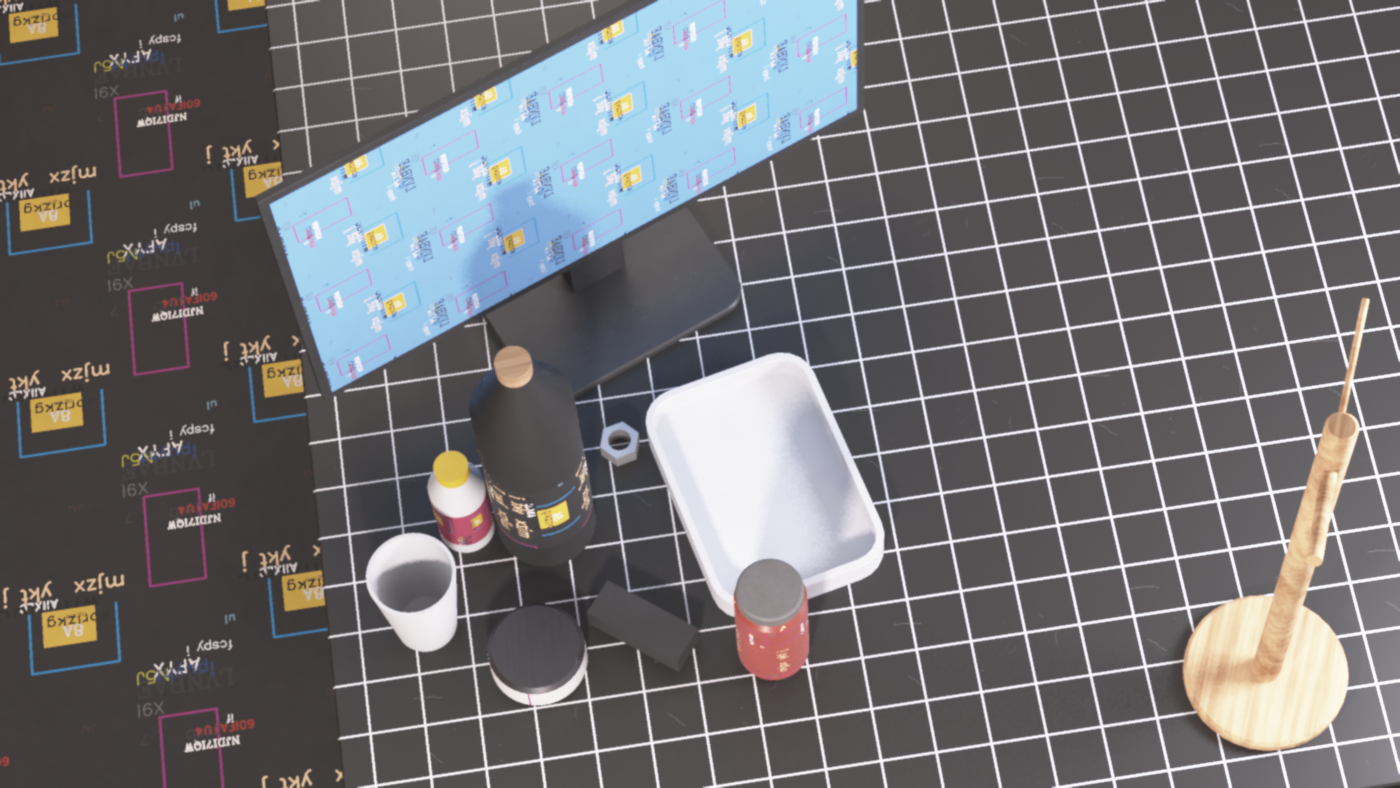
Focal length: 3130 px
the spot at pixel [570, 63] distance from viewpoint:
2.56 m.
the monitor at [561, 190] depth (from camera):
2.71 m.
measured depth of the bottle at [460, 503]:
2.71 m.
the spot at pixel [741, 18] range from camera:
2.64 m.
